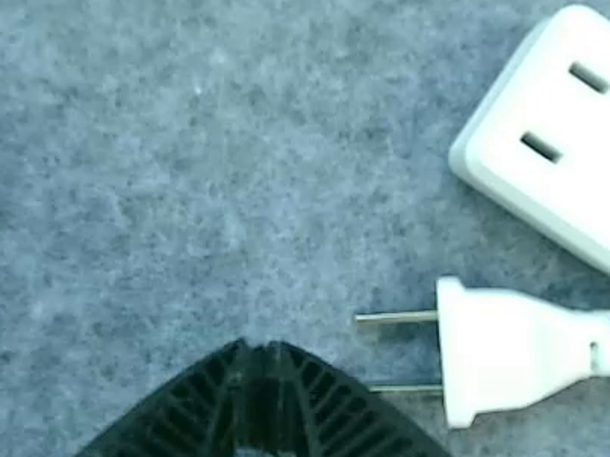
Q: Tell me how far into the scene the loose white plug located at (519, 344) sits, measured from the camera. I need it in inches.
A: 4.2 in
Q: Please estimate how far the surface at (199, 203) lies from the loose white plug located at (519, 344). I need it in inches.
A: 2.3 in
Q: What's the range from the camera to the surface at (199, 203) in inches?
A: 4.8 in
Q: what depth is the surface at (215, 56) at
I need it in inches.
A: 4.7 in
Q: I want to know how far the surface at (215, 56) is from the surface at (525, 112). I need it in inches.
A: 2.1 in
